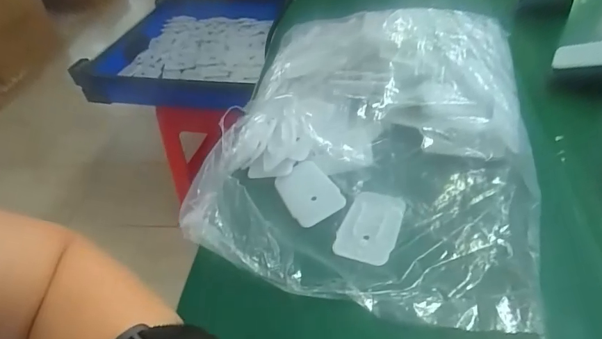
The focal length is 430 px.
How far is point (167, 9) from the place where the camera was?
114.4cm

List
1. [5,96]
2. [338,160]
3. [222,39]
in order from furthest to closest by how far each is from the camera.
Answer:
[5,96], [222,39], [338,160]

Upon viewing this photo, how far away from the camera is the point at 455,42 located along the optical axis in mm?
394

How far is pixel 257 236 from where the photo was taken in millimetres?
326

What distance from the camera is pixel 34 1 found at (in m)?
1.797

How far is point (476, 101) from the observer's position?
0.377m

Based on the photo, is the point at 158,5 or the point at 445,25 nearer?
the point at 445,25

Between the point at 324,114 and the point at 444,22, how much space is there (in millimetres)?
142

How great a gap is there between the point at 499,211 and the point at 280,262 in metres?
0.170

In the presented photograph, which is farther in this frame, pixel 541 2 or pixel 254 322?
pixel 541 2

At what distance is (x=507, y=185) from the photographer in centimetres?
34.7

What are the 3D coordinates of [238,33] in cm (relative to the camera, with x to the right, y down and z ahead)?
(-15.8, -34.6, 110.4)

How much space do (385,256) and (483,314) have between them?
7.7 centimetres

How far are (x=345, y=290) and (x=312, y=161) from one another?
135 millimetres

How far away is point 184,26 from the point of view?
114.9cm

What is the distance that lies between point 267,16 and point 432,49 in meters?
0.730

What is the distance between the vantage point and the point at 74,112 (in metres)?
1.950

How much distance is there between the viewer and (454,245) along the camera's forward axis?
1.042 feet

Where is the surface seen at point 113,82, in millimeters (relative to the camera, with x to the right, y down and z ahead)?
(-400, -186, 925)

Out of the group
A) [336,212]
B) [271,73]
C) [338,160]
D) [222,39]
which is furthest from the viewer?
[222,39]

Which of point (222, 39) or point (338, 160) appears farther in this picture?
point (222, 39)

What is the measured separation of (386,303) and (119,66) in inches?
38.81

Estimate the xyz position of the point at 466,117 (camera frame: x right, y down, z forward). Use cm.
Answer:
(14.4, -4.5, 37.7)
